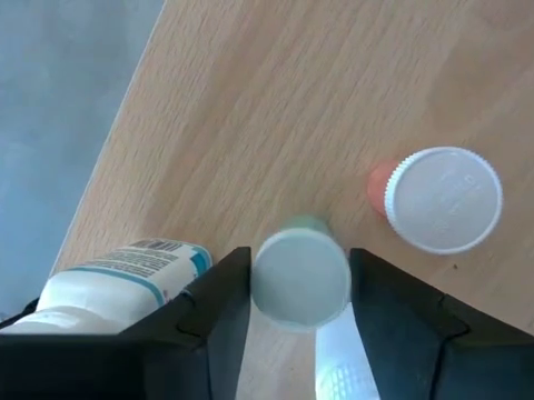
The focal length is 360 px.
1. From the wrist camera, does the blue label at column 127, row 277 show up left or right of the gripper?
[A] right
[B] left
B
2. In this image, how far are the gripper's fingertips from the white cap at column 300, row 277?
[A] 109 millimeters
[B] 17 millimeters
[C] 59 millimeters
[D] 31 millimeters
B
